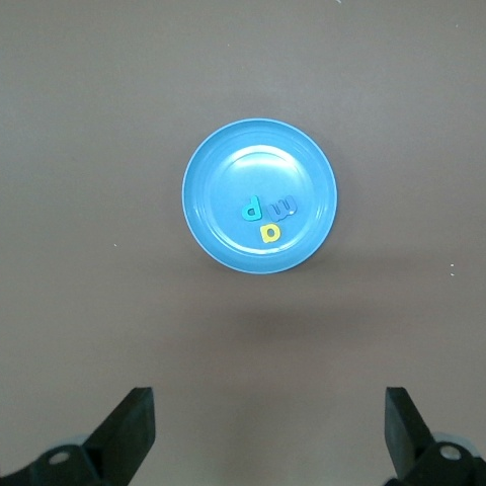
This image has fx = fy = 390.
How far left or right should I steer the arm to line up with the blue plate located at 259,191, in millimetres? left 38 mm
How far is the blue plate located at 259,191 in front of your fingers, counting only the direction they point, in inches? 14.2 in
